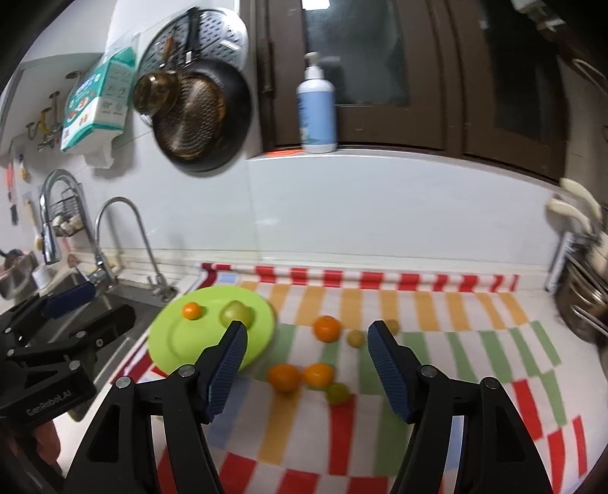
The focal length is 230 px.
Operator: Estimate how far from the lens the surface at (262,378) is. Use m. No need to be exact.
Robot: About 0.28m.
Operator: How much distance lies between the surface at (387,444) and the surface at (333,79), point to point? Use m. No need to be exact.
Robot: About 0.57m.
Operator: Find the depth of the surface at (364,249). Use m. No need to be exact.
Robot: About 0.43m.
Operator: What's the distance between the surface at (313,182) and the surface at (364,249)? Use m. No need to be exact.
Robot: About 0.15m.
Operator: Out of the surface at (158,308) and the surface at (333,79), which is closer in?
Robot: The surface at (333,79).
